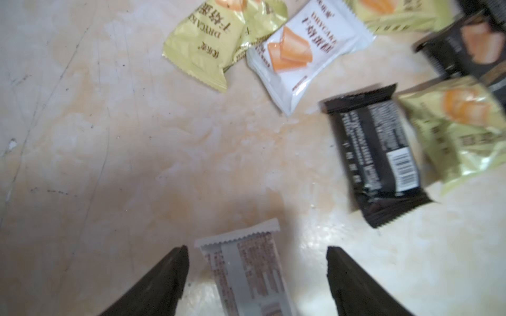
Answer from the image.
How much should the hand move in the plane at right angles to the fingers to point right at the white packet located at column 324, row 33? right 0.050 m, then up 0.104 m
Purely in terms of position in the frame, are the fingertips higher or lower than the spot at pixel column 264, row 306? higher
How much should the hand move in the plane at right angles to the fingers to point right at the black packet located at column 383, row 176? right 0.089 m, then up 0.021 m
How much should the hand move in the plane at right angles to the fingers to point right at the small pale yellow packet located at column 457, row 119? right 0.133 m, then up 0.056 m
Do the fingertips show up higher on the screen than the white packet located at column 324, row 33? no
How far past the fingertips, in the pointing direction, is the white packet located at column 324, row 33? 0.091 m
